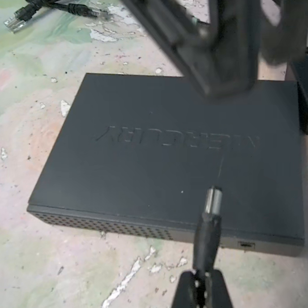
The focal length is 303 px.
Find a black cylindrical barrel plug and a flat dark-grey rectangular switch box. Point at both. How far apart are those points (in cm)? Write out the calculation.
Black cylindrical barrel plug: pixel (208, 223), depth ≈ 9.5 cm
Flat dark-grey rectangular switch box: pixel (155, 167), depth ≈ 18.6 cm
Offset across the image ≈ 2.9 cm
Depth offset = 18.6 - 9.5 = 9.1 cm
Total distance = √(offset across the image² + depth offset²) = √(2.9² + 9.1²) = 9.6 cm
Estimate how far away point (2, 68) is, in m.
0.286
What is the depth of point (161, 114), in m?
0.207
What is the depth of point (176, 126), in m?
0.200
